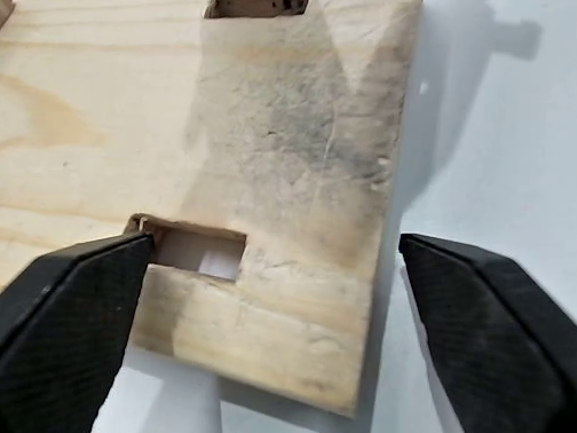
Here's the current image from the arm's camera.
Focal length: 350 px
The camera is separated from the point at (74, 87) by 5.0 inches.
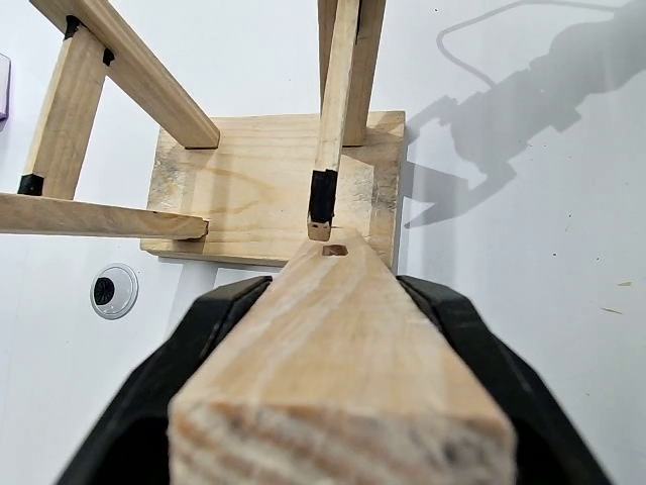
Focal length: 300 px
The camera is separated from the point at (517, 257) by 9.4 inches.
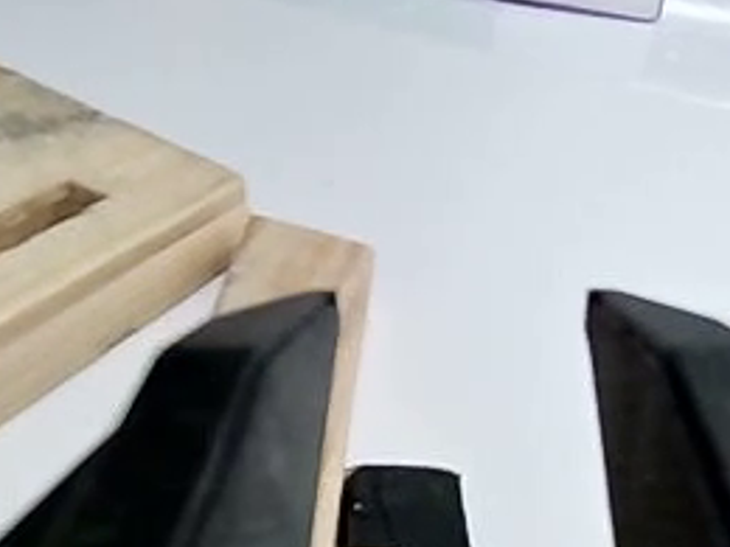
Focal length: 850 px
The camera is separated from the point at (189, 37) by 14.6 inches.
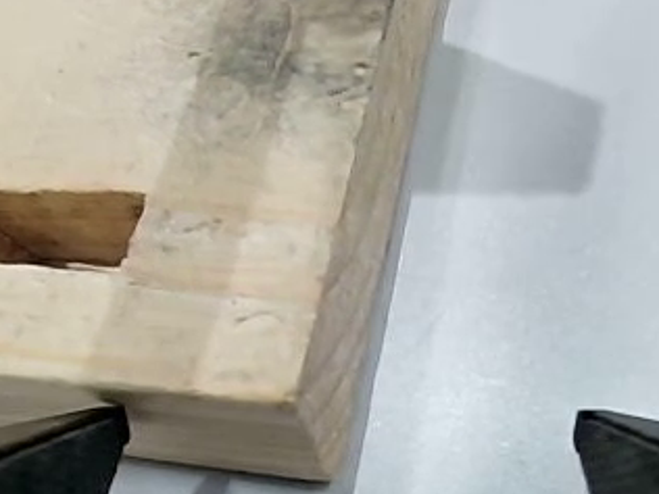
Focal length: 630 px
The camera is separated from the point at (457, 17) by 6.3 inches.
